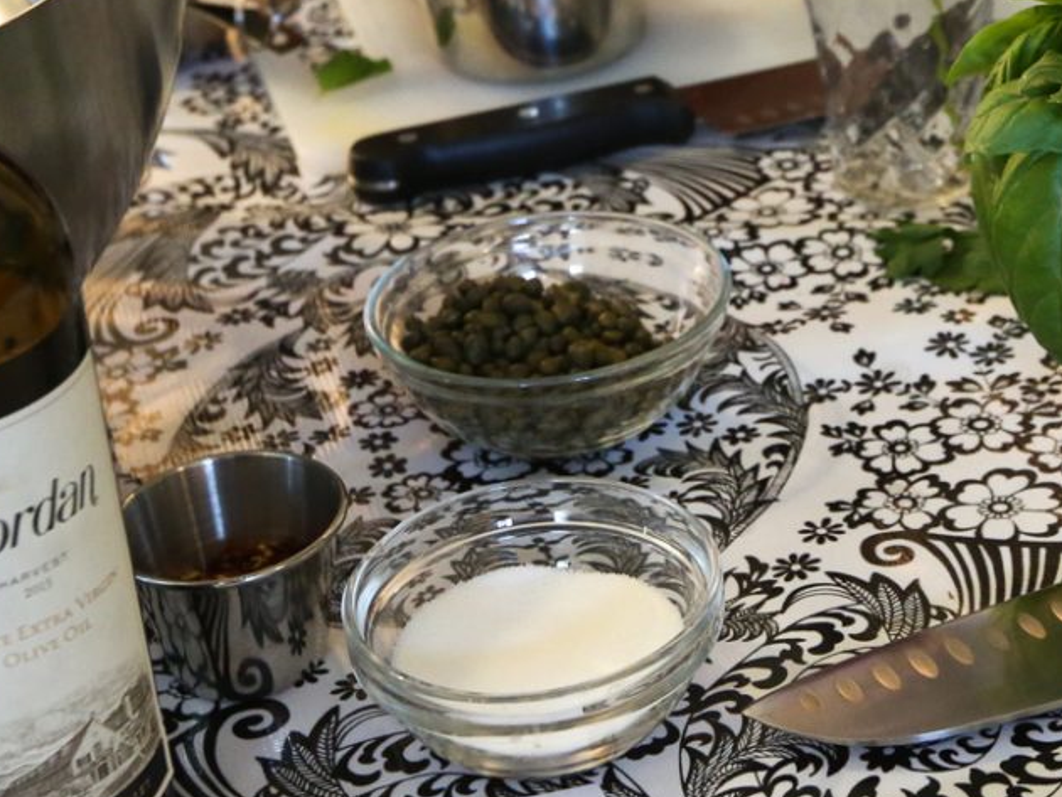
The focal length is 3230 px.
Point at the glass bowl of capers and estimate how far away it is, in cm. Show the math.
Position in the image: (552, 327)
Opposite edges: (373, 346), (729, 309)
Apparent span = √((729 − 373)² + (346 − 309)²) = 358 px
Real span ≈ 12.1 cm
Distance = focal length × real span ÷ apparent span = 3230 × 12.1 ÷ 358 = 109.2 cm
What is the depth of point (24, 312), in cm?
82.5
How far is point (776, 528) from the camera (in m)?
1.046
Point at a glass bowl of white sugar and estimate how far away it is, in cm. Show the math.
Position in the image: (535, 620)
Opposite edges: (349, 656), (720, 585)
Apparent span = √((720 − 349)² + (656 − 585)²) = 378 px
Real span ≈ 11.5 cm
Distance = focal length × real span ÷ apparent span = 3230 × 11.5 ÷ 378 = 98.3 cm
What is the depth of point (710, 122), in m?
1.310
